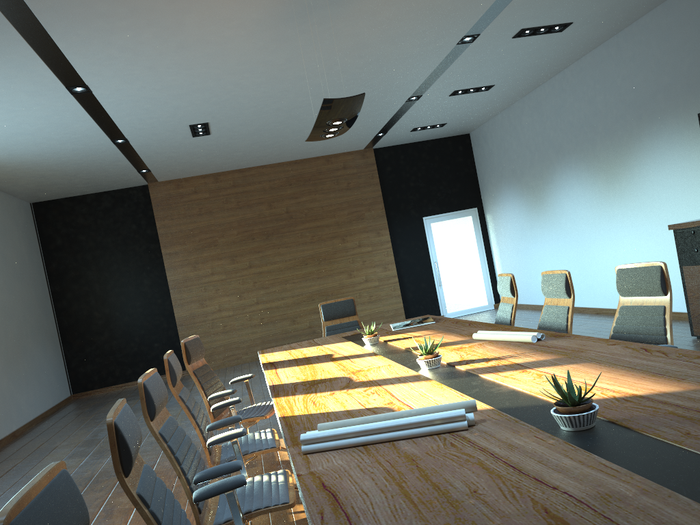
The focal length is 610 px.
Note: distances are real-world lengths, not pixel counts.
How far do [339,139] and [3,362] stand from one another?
6387mm

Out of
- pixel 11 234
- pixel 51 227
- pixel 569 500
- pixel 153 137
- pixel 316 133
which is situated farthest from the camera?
pixel 51 227

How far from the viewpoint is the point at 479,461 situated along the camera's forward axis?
70.4 inches

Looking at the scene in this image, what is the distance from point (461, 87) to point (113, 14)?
5.47 metres

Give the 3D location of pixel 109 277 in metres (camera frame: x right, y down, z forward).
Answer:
(-4.53, -0.24, 11.37)

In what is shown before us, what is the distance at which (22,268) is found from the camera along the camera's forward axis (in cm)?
1006

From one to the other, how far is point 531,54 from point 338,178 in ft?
16.3

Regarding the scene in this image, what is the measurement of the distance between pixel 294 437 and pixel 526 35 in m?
6.28

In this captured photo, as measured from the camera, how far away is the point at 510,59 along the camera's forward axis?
26.0ft

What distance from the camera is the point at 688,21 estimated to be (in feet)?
21.6

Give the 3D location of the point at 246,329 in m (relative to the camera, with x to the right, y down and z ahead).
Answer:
(-2.01, 0.76, 11.74)

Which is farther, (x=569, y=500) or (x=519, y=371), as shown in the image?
(x=519, y=371)

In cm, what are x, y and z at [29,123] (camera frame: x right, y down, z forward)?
(-361, -188, 682)

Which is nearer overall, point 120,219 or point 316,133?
point 316,133

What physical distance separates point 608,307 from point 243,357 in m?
6.60

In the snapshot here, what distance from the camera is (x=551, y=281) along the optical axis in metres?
4.52

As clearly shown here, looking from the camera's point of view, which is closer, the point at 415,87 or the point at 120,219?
the point at 415,87

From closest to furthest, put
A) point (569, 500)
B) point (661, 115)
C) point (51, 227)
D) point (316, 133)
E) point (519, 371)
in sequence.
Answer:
point (569, 500) < point (519, 371) < point (316, 133) < point (661, 115) < point (51, 227)

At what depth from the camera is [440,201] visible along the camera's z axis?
41.2 ft

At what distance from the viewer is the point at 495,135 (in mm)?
11528

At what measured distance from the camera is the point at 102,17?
4722 millimetres

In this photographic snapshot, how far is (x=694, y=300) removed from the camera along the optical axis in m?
6.30

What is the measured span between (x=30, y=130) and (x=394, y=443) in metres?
6.72
